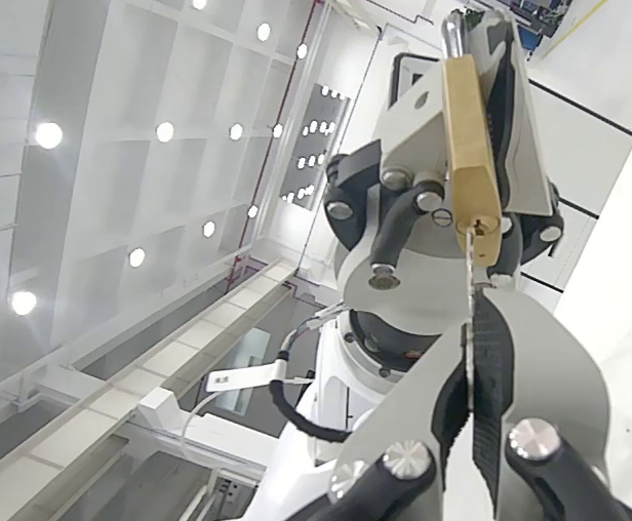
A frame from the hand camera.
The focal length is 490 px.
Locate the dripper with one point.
I can't tell, because I don't see any dripper.
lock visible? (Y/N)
Y
